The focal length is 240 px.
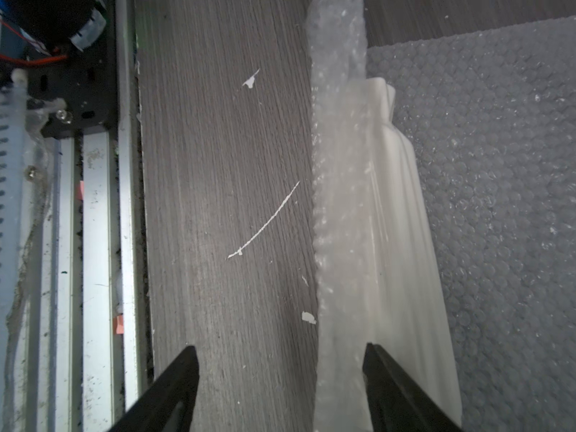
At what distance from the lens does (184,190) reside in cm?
19.9

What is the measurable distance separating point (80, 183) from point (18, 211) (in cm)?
5.2

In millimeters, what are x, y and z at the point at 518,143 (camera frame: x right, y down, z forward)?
(179, -52, 188)

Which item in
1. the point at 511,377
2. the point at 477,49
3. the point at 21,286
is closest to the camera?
the point at 511,377

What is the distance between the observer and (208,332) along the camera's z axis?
0.579ft

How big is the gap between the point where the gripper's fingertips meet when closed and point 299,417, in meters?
0.101

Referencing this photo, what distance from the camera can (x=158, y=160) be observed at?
0.205m

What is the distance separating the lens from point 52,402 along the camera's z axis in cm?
16.7

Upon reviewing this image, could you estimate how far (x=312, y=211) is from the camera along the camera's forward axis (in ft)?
0.621

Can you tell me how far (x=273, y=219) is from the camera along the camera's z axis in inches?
7.49

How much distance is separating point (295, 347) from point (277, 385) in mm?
26

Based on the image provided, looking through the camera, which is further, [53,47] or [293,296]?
[53,47]

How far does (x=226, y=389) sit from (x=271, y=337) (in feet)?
0.145

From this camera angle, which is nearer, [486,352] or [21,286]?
[486,352]

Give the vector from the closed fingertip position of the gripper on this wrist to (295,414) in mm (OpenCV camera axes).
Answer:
(5, 74, 68)

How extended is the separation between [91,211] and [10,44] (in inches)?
6.33

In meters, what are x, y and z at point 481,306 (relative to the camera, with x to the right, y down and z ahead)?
(0.135, 0.059, 0.167)

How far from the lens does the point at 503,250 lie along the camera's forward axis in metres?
0.174

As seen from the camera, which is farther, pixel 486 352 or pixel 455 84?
pixel 455 84

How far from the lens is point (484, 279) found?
0.558 feet

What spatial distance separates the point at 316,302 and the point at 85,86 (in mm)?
255

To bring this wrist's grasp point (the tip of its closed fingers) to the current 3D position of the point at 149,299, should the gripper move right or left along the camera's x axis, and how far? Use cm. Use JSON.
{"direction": "left", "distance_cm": 10.6}

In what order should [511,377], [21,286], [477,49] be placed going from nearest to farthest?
[511,377], [21,286], [477,49]

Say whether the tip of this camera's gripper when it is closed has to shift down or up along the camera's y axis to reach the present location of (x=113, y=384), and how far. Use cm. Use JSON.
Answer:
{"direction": "down", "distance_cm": 5.9}

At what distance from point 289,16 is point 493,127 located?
198 mm

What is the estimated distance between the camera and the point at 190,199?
19.7 cm

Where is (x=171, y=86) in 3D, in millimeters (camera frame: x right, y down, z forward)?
(-105, -109, 218)
